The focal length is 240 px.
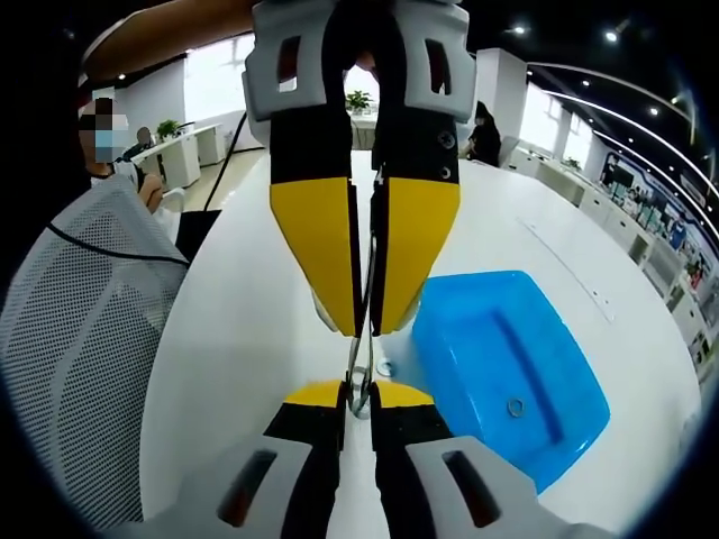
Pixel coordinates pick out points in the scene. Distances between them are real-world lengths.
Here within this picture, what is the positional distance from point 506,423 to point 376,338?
13.1 cm

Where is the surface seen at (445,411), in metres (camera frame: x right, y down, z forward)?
(0.055, 0.091, 0.132)

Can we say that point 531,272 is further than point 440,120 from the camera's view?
Yes

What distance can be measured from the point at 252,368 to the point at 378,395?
118mm

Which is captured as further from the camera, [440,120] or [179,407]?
[179,407]

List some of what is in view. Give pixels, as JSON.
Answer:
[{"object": "tweezers", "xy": [367, 293]}]

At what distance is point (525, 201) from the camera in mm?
523

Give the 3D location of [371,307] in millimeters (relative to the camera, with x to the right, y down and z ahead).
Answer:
(3, 10, 73)

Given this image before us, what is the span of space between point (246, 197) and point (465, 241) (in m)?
0.385

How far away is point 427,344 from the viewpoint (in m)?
0.160

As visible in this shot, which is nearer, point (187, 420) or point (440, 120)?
point (440, 120)

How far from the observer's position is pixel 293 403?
78mm

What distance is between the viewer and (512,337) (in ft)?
0.626

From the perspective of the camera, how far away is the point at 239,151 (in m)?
3.593

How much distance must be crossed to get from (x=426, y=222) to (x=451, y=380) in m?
0.107

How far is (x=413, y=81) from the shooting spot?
0.171ft

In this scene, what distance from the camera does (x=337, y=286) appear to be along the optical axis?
66 millimetres

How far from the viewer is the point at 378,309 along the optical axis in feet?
0.233
